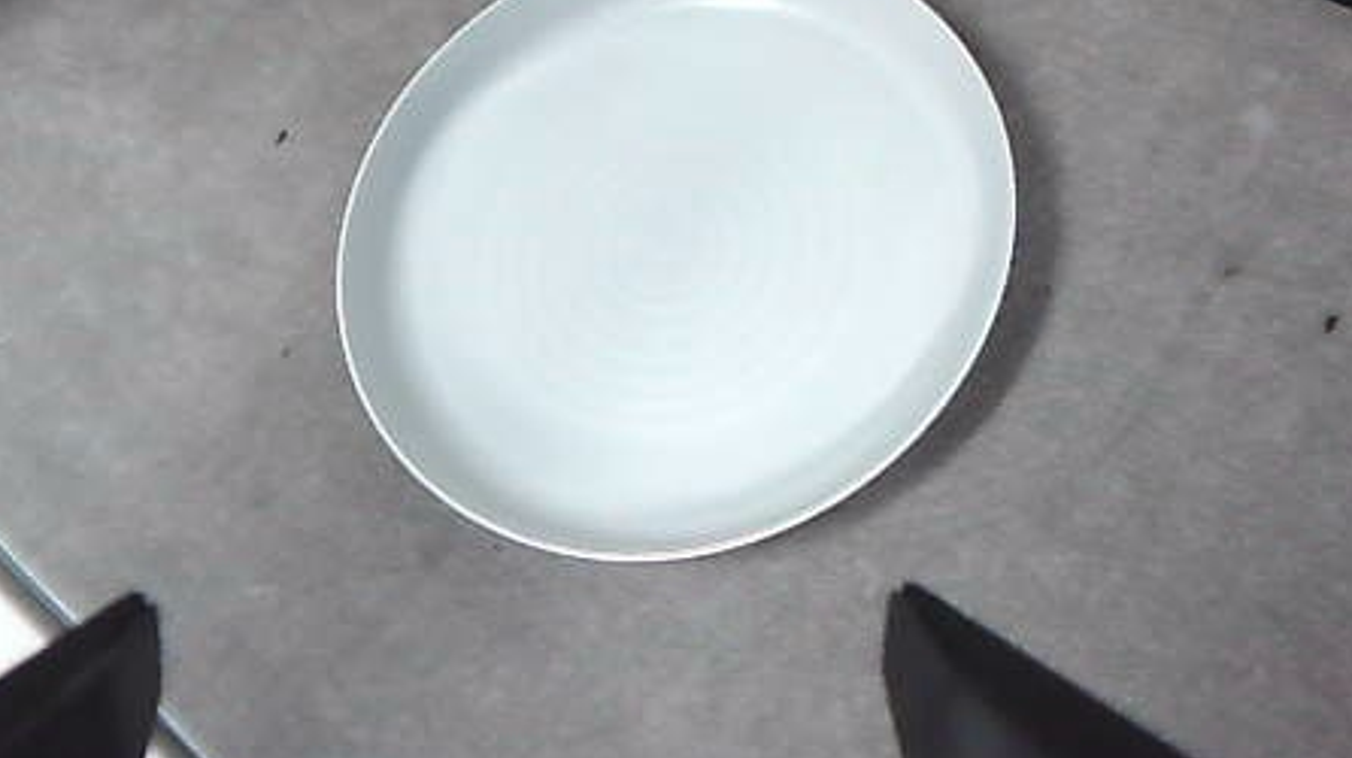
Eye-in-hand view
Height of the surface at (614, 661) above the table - 0 in
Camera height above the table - 13 in
